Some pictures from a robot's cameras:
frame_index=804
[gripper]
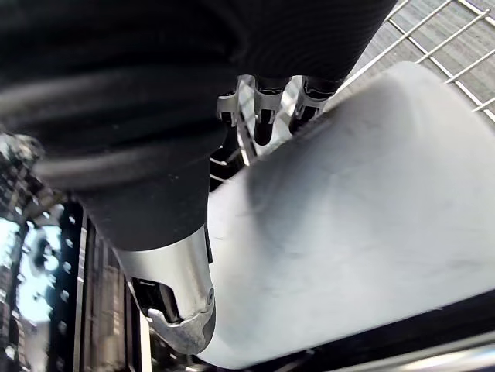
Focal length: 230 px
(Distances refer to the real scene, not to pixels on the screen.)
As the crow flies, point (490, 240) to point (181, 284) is 4 inches.
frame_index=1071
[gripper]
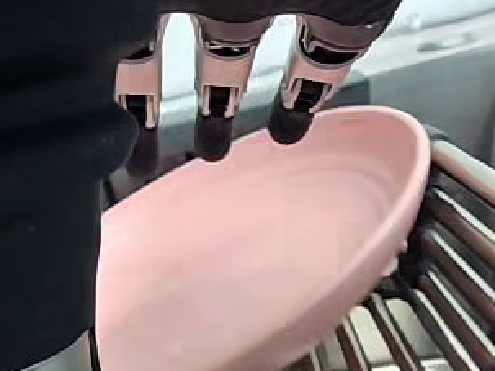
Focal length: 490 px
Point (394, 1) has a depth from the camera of 4 inches.
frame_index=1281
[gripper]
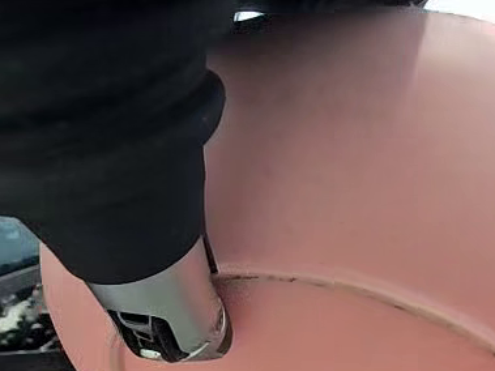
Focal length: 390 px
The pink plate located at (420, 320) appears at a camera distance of 3 inches.
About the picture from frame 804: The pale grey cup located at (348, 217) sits 4 inches from the camera.
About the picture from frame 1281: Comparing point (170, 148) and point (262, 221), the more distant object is point (262, 221).
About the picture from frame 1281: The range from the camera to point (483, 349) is 3 inches.
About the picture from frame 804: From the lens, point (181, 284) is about 3 inches away.
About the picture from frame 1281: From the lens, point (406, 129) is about 3 inches away.
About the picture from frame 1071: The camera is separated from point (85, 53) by 2 inches.
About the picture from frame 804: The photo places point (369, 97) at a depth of 4 inches.
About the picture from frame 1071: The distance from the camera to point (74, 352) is 2 inches.
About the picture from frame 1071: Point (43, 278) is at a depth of 2 inches.
